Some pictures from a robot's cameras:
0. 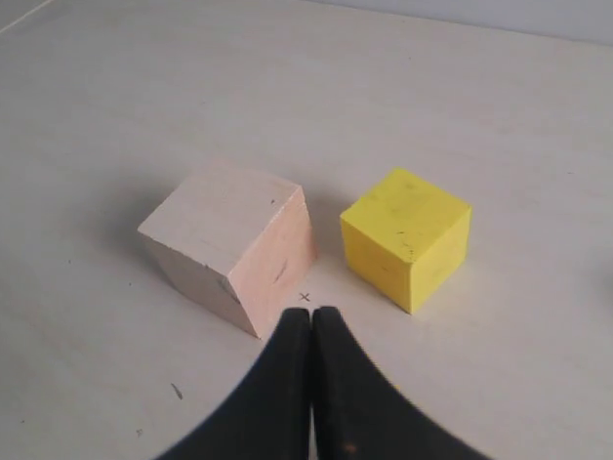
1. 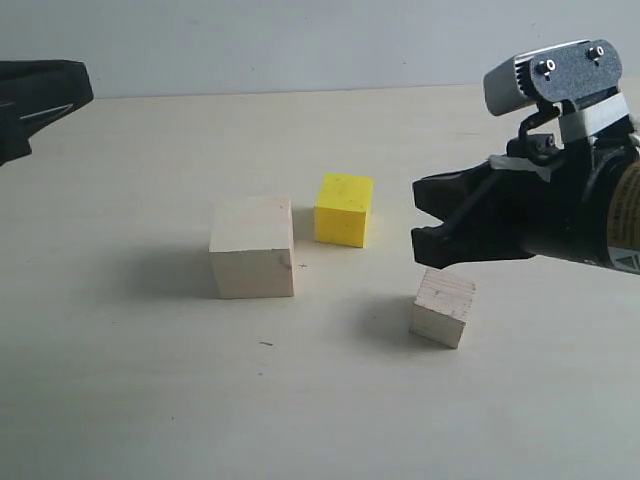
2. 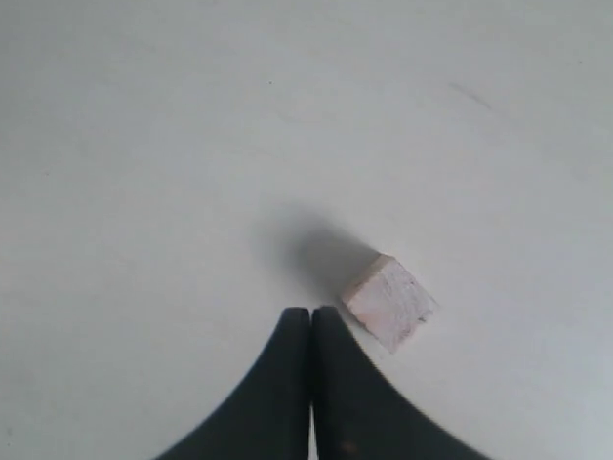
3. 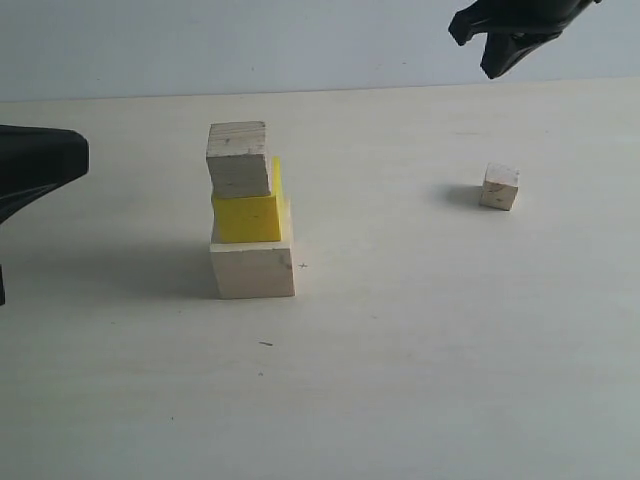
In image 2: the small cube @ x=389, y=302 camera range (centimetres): 27
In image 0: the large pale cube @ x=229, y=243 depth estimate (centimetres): 29
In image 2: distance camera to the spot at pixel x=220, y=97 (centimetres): 31
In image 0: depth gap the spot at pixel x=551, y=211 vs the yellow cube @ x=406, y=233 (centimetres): 8
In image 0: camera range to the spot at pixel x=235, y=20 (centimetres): 63
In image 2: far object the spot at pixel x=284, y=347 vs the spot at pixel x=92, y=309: spot at pixel x=92, y=309
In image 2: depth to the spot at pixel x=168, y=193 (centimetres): 31
